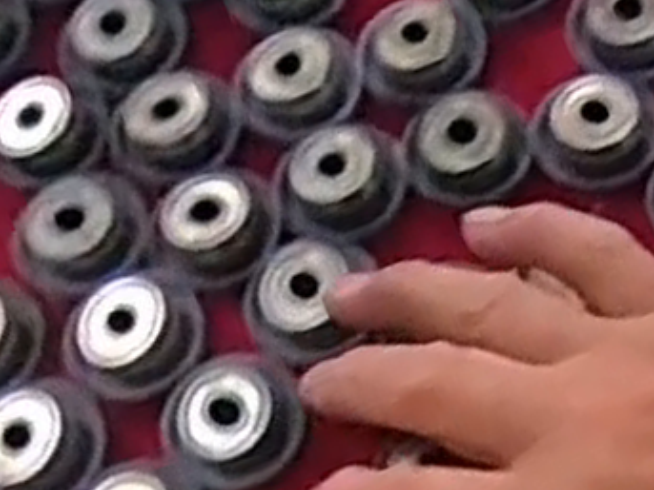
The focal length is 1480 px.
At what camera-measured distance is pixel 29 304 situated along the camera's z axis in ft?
1.289

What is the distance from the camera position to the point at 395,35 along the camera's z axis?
1.330 feet

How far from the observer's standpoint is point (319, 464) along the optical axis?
0.359m

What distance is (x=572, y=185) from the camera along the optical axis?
381 millimetres

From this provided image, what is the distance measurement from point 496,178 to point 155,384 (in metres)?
0.101

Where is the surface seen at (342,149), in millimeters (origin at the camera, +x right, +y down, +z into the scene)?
(5, -24, 390)

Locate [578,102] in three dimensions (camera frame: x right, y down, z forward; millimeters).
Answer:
(64, -37, 380)

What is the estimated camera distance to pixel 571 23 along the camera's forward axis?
15.73 inches

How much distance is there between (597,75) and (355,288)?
0.294 ft

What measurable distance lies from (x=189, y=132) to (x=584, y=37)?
10.8 cm

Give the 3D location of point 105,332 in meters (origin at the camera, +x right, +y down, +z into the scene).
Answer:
(-0.053, 0.022, 0.381)

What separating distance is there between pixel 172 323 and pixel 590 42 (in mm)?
132

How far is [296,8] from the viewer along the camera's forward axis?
422mm

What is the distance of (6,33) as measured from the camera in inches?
17.35

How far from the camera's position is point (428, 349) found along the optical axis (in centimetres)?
32.6

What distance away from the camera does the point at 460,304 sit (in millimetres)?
330
